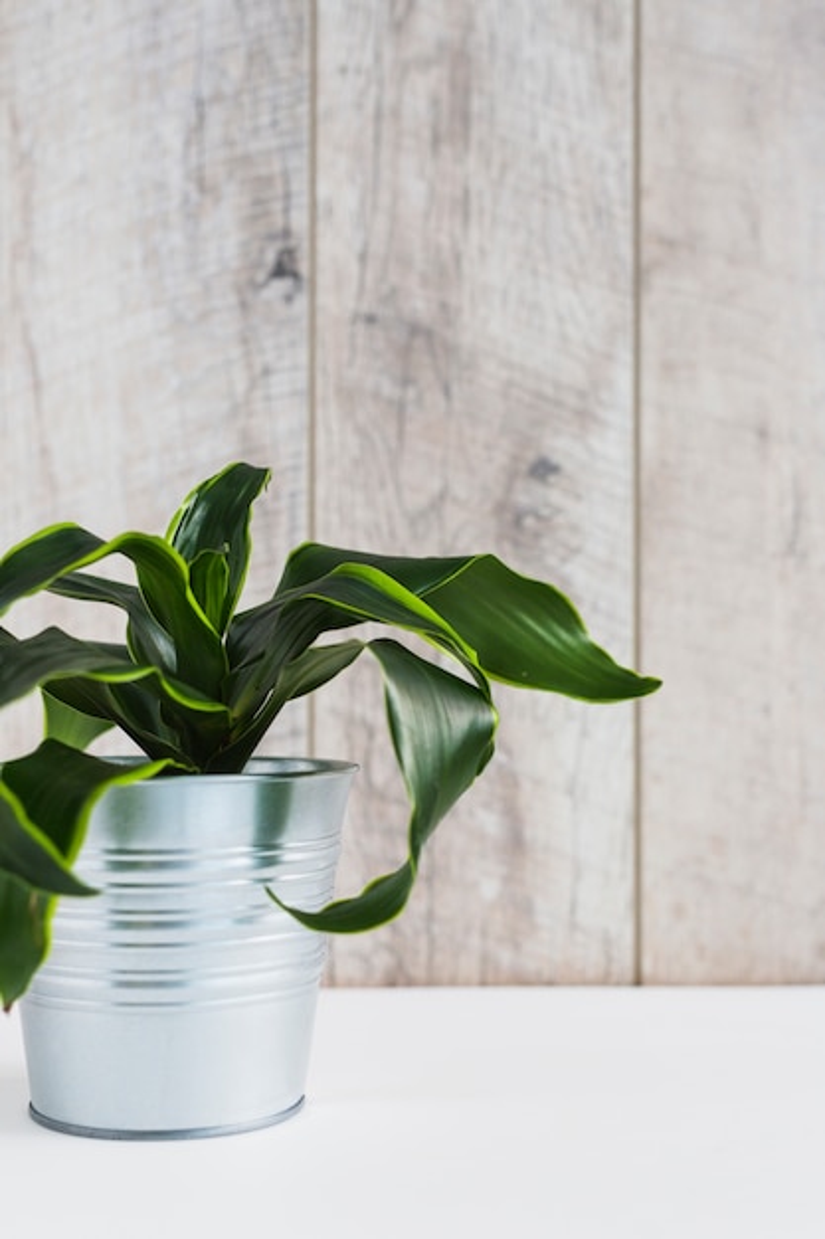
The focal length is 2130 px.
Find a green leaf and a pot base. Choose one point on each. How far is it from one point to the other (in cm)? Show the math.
Green leaf: at (497, 618), depth ≈ 76.7 cm
Pot base: at (165, 1133), depth ≈ 75.6 cm
Offset across the image ≈ 21.7 cm
Depth offset = 76.7 - 75.6 = 1.1 cm
Total distance = √(offset across the image² + depth offset²) = √(21.7² + 1.1²) = 21.7 cm
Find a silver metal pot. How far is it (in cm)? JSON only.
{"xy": [186, 956], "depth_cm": 74.4}
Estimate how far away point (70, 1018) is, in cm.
75.3
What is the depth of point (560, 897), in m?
1.056
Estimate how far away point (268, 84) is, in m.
1.055
